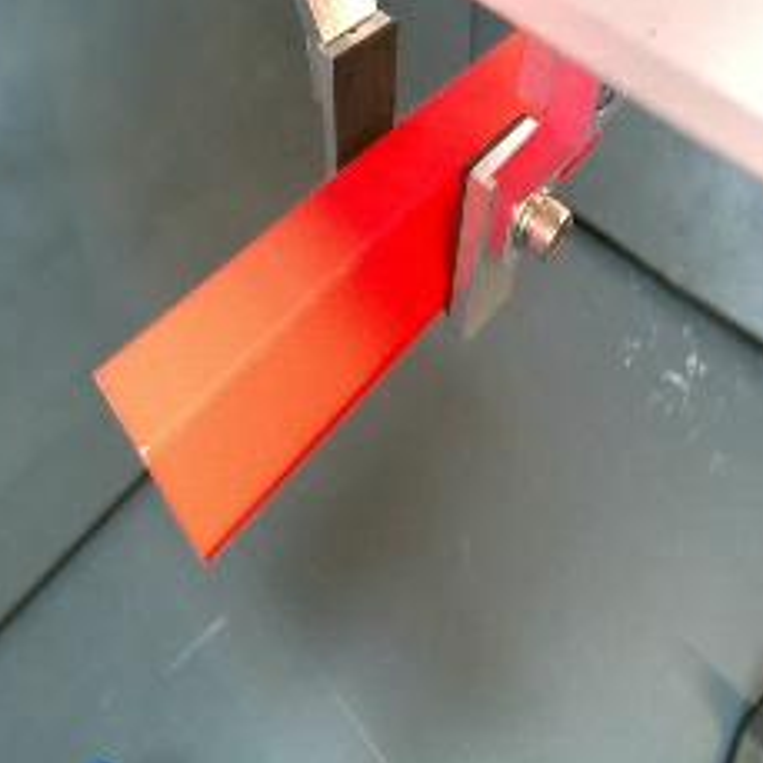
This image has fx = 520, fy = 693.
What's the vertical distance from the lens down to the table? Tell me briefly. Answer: The camera is 23.9 cm above the table.
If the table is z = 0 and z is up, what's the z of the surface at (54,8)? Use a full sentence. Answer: Measured up from the table, the surface at (54,8) is at 12.5 cm.
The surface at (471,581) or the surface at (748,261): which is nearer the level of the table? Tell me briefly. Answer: The one that's lower is the surface at (471,581).
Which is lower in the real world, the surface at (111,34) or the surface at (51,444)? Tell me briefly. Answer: The one that's lower is the surface at (51,444).
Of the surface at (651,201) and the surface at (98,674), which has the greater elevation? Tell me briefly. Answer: The one that's higher is the surface at (651,201).
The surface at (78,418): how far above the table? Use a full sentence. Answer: Relative to the table, the height of the surface at (78,418) is 3.4 cm.
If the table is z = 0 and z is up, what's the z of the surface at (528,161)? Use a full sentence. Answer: Measured up from the table, the surface at (528,161) is at 15.6 cm.
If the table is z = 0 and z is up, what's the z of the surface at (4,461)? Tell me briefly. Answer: The surface at (4,461) is 3.9 cm above the table.
